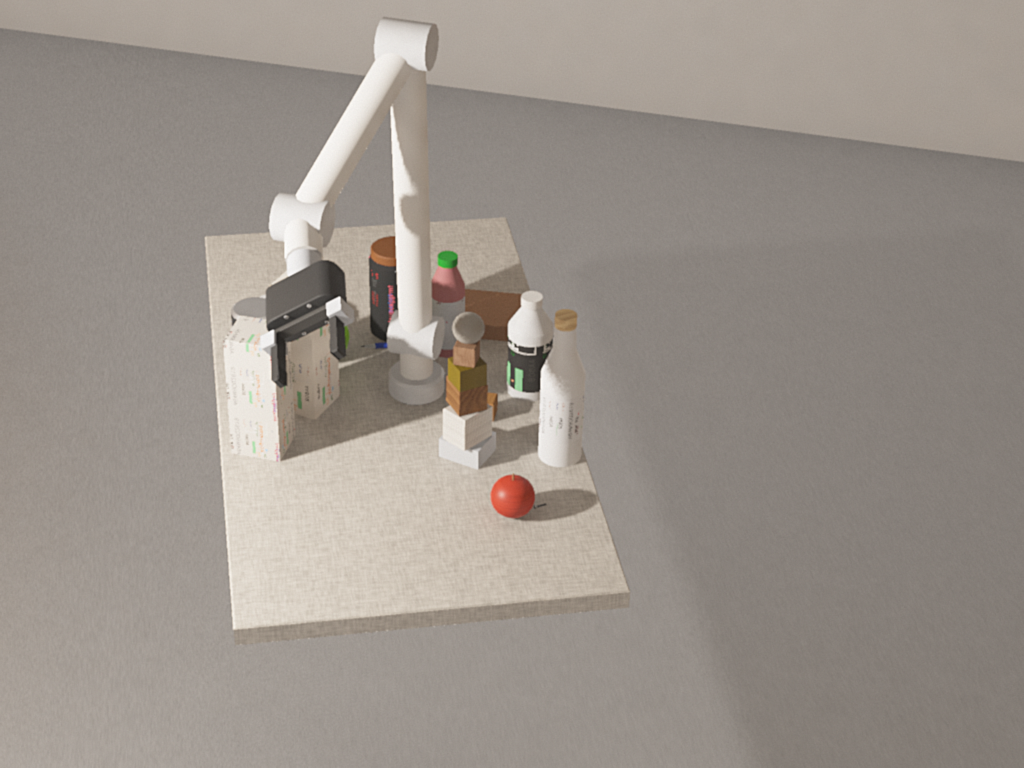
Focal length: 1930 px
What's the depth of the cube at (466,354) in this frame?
Roughly 2.58 m
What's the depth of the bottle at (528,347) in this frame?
Roughly 2.75 m
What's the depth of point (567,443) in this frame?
Roughly 2.65 m
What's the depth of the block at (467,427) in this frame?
Roughly 2.63 m
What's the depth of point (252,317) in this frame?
Roughly 2.74 m
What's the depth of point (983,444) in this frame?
Roughly 3.87 m
